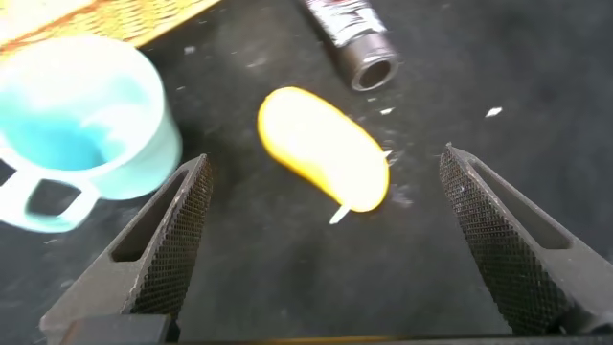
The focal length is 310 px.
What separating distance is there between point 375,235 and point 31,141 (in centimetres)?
24.7

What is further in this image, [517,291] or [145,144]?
[145,144]

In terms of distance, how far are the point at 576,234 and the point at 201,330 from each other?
1.204 feet

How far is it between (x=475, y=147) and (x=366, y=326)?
20.8 centimetres

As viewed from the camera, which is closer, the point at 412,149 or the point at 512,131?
the point at 412,149

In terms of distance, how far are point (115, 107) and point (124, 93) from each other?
0.073 feet

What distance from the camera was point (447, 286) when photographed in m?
0.269

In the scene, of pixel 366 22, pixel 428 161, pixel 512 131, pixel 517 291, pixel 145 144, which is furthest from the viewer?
pixel 512 131

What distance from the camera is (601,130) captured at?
1.175ft

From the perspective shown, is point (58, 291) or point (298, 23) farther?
point (298, 23)

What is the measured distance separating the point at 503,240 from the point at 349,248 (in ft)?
0.599

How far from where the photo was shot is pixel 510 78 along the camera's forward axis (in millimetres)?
354

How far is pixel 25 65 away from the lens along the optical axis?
157 mm

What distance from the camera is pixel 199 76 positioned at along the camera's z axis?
0.902 feet

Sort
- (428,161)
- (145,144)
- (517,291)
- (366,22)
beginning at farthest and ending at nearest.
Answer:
1. (428,161)
2. (366,22)
3. (145,144)
4. (517,291)

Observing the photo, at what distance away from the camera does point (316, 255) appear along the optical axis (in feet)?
0.829

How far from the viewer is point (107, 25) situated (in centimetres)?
23.2

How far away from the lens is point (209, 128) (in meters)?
0.264

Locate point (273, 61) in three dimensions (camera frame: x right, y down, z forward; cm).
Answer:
(-2.6, -10.4, 29.4)

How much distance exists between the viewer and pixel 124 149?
24.4cm

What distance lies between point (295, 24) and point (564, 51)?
0.343 m

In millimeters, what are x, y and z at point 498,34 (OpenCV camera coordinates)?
(238, -165, 369)

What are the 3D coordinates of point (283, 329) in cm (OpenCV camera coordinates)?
(-1.2, 11.9, 23.3)
